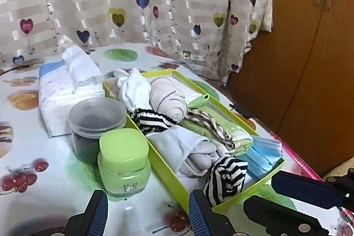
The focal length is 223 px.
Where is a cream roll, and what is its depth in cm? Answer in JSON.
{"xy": [169, 102], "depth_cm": 29.9}
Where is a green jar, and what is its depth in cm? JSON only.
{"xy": [124, 163], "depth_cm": 20.6}
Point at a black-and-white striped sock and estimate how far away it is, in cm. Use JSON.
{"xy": [225, 178], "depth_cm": 22.8}
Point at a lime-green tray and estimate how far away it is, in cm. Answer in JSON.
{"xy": [238, 200], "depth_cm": 22.9}
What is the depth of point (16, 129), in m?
0.309
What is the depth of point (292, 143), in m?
0.916
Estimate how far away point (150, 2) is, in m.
0.662
